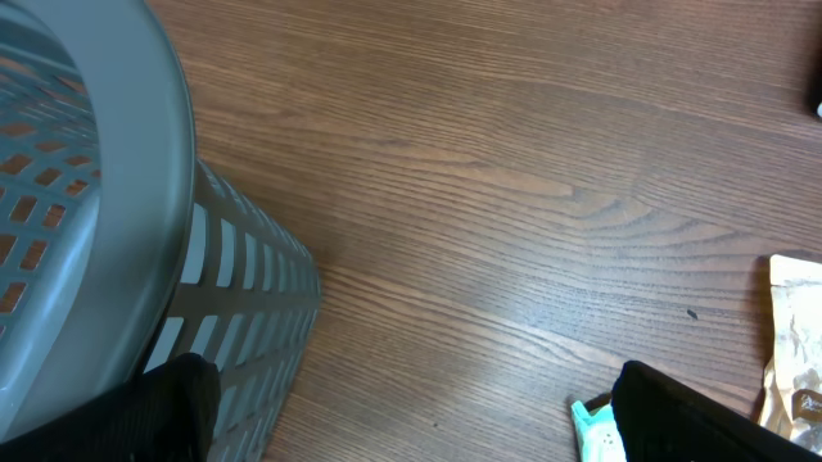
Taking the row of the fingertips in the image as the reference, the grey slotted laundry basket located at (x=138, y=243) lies above it.
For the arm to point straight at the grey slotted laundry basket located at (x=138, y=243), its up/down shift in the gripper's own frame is 0.033 m up.
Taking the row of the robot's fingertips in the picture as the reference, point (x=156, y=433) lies below it.
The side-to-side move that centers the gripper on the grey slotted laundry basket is 0.055 m to the left.
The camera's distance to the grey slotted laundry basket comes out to 0.084 m.
